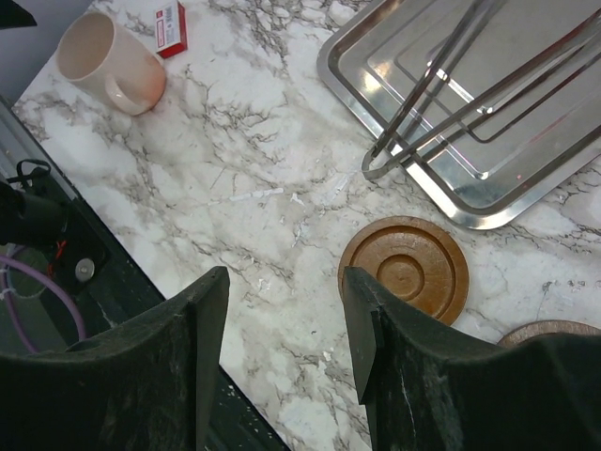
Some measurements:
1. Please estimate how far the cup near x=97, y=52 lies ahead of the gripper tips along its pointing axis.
Roughly 37 centimeters ahead of the tips.
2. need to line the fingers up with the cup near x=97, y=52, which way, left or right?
Left.
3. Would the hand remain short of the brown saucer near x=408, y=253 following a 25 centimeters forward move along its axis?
no
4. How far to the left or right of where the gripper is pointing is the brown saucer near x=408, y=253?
My estimate is 10 centimeters to the right.
